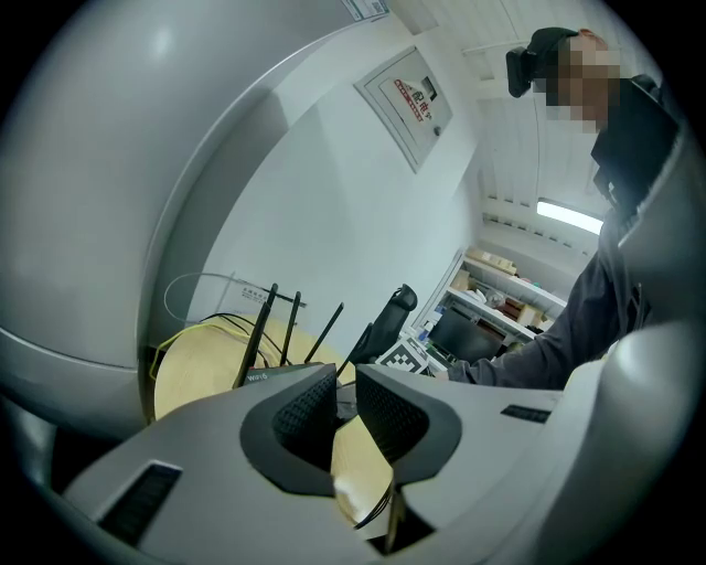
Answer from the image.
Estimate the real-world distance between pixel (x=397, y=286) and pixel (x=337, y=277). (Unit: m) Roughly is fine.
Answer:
0.47
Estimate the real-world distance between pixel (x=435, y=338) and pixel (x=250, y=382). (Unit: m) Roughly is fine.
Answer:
1.73
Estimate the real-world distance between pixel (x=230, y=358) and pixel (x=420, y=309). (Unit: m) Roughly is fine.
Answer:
1.86
